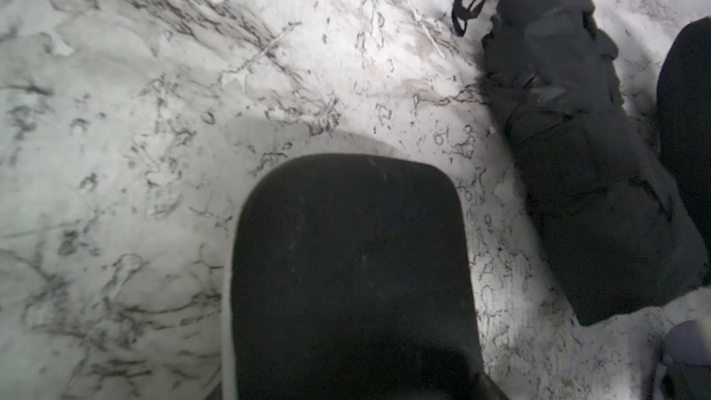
left/right distance from the fingertips to the closed black zippered sleeve
Roughly is fine.
4 in to the right.
What is the depth gap between the gripper fingertips and the closed black zippered sleeve, along the approach direction only? Roughly is fine.
Around 3 in to go.
How much up or down, in tool terms, separates the jaws' aim from the closed black zippered sleeve? Roughly is fine.
2 in up relative to the gripper axis.
